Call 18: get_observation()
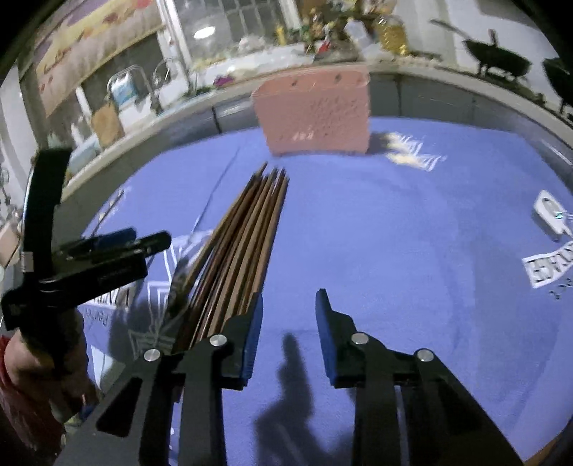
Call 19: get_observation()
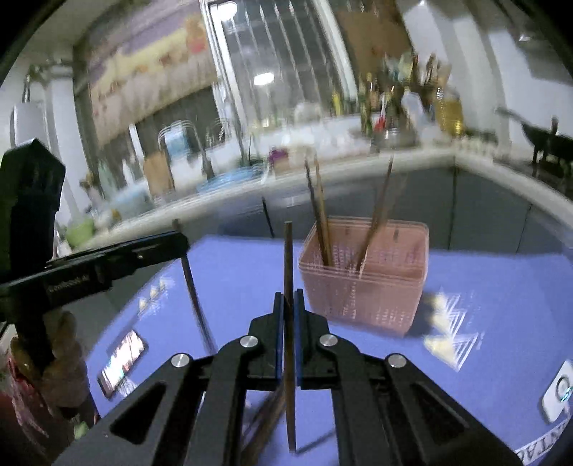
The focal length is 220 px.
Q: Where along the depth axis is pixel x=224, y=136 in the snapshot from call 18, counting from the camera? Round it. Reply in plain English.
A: Pixel x=224, y=136 in the snapshot from call 18 sits 49 cm from the camera.
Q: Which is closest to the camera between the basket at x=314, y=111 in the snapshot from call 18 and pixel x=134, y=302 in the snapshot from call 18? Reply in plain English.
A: Between the basket at x=314, y=111 in the snapshot from call 18 and pixel x=134, y=302 in the snapshot from call 18, the one closer to the camera is pixel x=134, y=302 in the snapshot from call 18.
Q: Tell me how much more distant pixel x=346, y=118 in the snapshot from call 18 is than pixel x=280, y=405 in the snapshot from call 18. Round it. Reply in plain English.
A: The depth of pixel x=346, y=118 in the snapshot from call 18 exceeds that of pixel x=280, y=405 in the snapshot from call 18 by 14 cm.
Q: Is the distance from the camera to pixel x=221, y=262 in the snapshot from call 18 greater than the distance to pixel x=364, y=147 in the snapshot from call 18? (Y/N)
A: N
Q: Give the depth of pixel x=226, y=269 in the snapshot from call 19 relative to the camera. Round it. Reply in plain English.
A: Seen from the camera, pixel x=226, y=269 in the snapshot from call 19 lies at a depth of 51 cm.
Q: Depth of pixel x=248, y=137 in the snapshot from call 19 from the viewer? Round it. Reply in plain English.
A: Measured from the camera, pixel x=248, y=137 in the snapshot from call 19 is 109 cm away.
